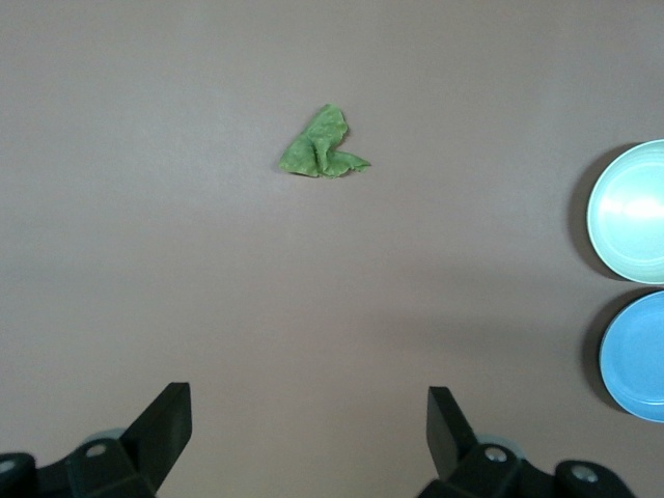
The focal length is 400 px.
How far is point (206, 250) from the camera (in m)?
0.601
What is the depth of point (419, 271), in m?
0.591
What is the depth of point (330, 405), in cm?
62.0
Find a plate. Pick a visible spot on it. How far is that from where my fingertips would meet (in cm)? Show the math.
Where the fingertips would meet: pixel (310, 405), depth ≈ 16.4 cm
Plate: pixel (626, 204), depth ≈ 55.6 cm
Ahead = object depth - fingertip depth = 55.6 - 16.4 = 39.2 cm
Right of the fingertips ≈ 41.6 cm
Down from the fingertips ≈ -13.0 cm
Straight-line distance = sqrt(ahead^2 + right^2 + down^2) = sqrt(39.2^2 + 41.6^2 + (-13.0)^2) = 58.6 cm
